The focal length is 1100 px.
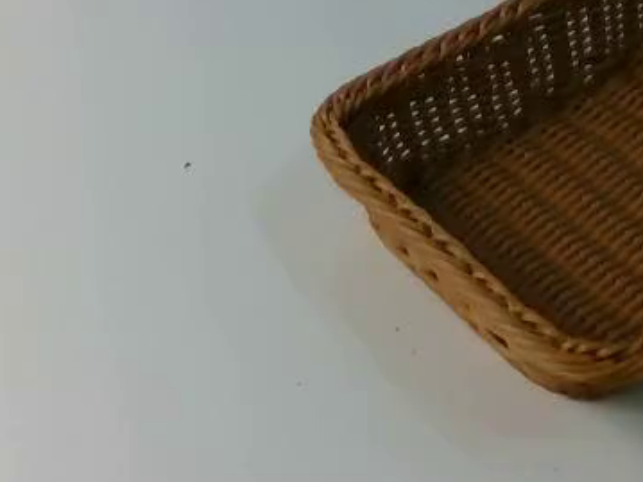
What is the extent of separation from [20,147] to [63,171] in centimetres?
3.4

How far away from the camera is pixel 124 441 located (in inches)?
18.11

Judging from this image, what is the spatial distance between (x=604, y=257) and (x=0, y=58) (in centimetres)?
36.6

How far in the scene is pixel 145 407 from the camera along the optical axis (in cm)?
47.2

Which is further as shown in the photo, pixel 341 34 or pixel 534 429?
pixel 341 34

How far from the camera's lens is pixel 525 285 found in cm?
50.0

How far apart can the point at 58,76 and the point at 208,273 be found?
0.608ft

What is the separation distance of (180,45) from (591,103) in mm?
237

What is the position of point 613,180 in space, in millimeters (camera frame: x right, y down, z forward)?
(141, -29, 543)

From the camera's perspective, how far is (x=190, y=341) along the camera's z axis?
495 mm

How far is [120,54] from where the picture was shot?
64.4 centimetres

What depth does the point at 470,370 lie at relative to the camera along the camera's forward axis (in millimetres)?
478

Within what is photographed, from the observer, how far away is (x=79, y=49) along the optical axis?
650mm

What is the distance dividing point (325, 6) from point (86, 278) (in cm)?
24.3

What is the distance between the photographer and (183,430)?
18.21 inches

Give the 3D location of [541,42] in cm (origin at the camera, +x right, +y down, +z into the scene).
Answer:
(10.9, -9.8, 55.6)

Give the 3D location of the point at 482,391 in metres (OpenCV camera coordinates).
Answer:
(0.068, 0.064, 0.471)

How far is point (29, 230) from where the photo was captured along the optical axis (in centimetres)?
54.8

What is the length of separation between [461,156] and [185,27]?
0.203 m

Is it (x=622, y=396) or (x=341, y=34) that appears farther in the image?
(x=341, y=34)

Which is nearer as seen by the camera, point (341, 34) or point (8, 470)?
point (8, 470)
